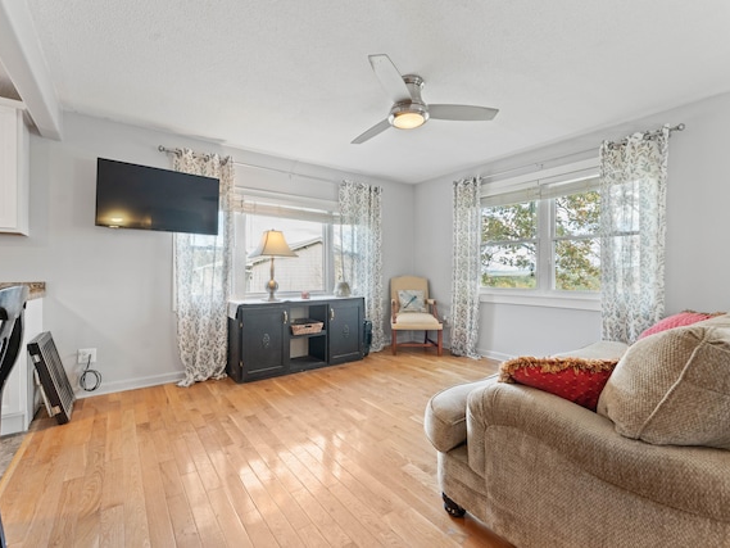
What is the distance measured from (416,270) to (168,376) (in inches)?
135

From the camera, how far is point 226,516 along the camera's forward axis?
1.47m

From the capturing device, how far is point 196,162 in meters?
3.20

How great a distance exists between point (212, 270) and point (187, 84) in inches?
64.3

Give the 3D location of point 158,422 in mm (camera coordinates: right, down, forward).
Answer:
(-1464, 1050, 2323)

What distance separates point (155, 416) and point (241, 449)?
90 centimetres

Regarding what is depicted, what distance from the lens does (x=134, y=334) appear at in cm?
297

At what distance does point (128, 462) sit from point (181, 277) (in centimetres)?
169

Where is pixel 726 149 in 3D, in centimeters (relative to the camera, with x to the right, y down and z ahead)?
(271, -94, 268)

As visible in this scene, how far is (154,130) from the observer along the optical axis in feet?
9.95

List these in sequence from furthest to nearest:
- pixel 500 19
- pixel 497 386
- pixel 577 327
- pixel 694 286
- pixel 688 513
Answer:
pixel 577 327 > pixel 694 286 > pixel 500 19 > pixel 497 386 > pixel 688 513

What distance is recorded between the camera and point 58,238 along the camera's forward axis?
264 cm

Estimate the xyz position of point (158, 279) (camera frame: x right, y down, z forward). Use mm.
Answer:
(-1948, 48, 3090)

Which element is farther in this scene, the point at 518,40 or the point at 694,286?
the point at 694,286

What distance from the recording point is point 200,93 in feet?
8.04

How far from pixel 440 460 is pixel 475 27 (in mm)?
2214

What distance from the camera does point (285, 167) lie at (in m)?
3.87

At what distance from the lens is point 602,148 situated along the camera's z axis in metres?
3.19

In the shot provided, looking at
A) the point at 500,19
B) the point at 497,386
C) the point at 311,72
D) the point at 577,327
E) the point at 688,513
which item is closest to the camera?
the point at 688,513

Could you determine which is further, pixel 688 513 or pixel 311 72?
pixel 311 72

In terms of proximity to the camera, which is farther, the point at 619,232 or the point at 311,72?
the point at 619,232

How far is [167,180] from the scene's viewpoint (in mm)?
2955

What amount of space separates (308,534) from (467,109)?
2.52 metres
